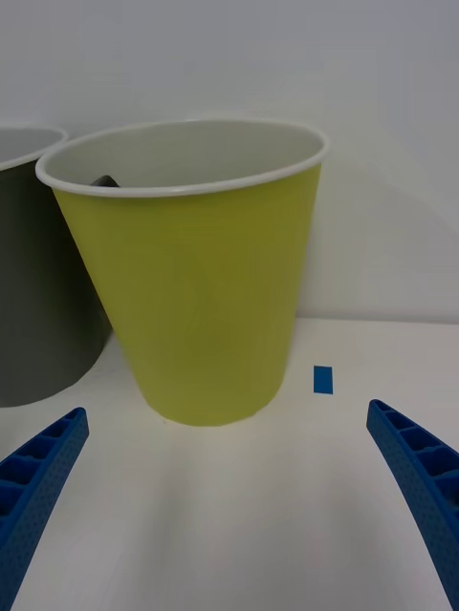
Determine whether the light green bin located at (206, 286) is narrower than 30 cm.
Yes.

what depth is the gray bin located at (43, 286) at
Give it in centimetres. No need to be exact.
33 cm.

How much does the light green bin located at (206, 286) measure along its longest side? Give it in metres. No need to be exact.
0.25 m.

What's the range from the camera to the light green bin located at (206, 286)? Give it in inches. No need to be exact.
9 in.

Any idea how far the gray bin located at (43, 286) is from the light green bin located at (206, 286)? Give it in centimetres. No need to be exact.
17 cm.

